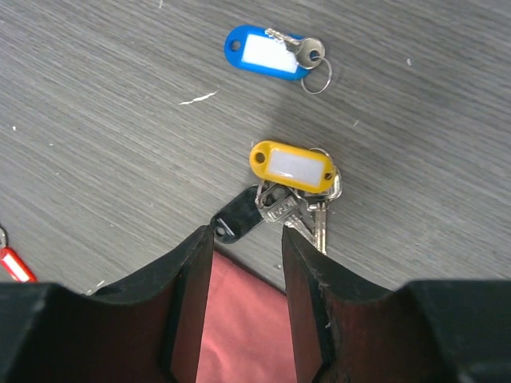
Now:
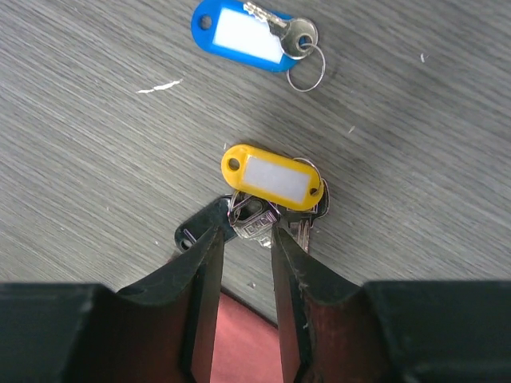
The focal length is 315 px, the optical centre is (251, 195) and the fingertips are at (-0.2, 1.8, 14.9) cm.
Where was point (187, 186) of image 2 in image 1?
[220, 180]
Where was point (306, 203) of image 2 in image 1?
[321, 186]
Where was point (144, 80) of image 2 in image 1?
[185, 94]
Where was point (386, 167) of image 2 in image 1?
[387, 152]
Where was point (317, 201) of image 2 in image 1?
[331, 184]
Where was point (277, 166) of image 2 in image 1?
[296, 156]
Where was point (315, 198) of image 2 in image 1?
[329, 181]
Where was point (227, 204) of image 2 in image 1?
[255, 193]
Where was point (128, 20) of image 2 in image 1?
[173, 48]
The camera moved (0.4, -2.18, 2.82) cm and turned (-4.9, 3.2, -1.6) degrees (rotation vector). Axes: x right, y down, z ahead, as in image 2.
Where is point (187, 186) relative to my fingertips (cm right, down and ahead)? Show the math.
Match in image 1: (220, 180)
Lens distortion: small
With the camera's turn undone = (220, 180) rotated by (4.9, -3.2, 1.6) degrees = (203, 151)
Disparity in y = 151 - 186 = -35 px
Pixels from centre = 151 - 195 = -44 px
Depth = (focal length * move down - pixels from centre * move ahead) / disparity = (315 * (-2.18) - (-44) * 2.82) / (-35) = (-686.7 - (-124.08)) / (-35) = -562.62 / (-35) = 16.1 cm
Right of the camera = (x - centre x) * depth / focal length = (187 - 251) * 16.1 / 315 = -3.3 cm
Down from the camera = (y - centre y) * depth / focal length = (186 - 195) * 16.1 / 315 = -0.5 cm
From the fingertips = (right, down, depth) - fingertips = (-3.3, -0.5, 16.1) - (-0.2, 1.8, 14.9) = (-3.1, -2.3, 1.2) cm
Between the fingers? no
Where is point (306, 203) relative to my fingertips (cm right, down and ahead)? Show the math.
Match in image 1: (321, 186)
Lens distortion: small
With the camera's turn undone = (321, 186) rotated by (4.9, -3.2, 1.6) degrees = (304, 161)
Disparity in y = 161 - 203 = -42 px
Pixels from centre = 161 - 195 = -34 px
Depth = (focal length * move down - pixels from centre * move ahead) / disparity = (315 * (-2.18) - (-34) * 2.82) / (-42) = (-686.7 - (-95.88)) / (-42) = -590.82 / (-42) = 14.1 cm
Right of the camera = (x - centre x) * depth / focal length = (306 - 251) * 14.1 / 315 = 2.5 cm
Down from the camera = (y - centre y) * depth / focal length = (203 - 195) * 14.1 / 315 = 0.4 cm
From the fingertips = (right, down, depth) - fingertips = (2.5, 0.4, 14.1) - (-0.2, 1.8, 14.9) = (2.7, -1.4, -0.8) cm
Between the fingers? maybe
